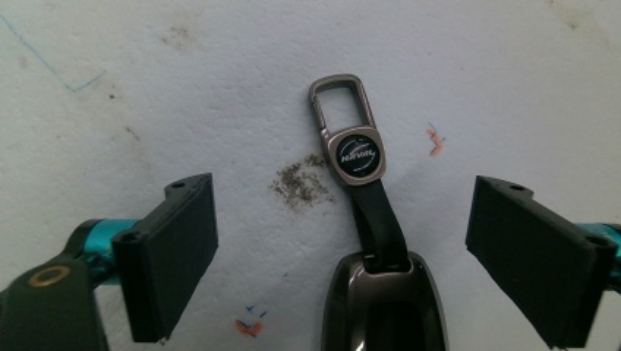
Comparing point (x=22, y=244) with point (x=459, y=122), the object at greater depth is point (x=459, y=122).
The depth of the key fob at (x=385, y=310) is 0.10 metres.
The image puts point (x=262, y=38) at a depth of 0.12 metres.
Looking through the camera, point (x=69, y=69) is about 0.11 metres away.
In this image, the depth of point (x=106, y=145) is roughly 0.11 metres.
Relative to the camera, point (x=465, y=144) sits at a depth of 0.13 metres.
Seen from the camera, point (x=211, y=18) lies at a depth of 0.12 metres.
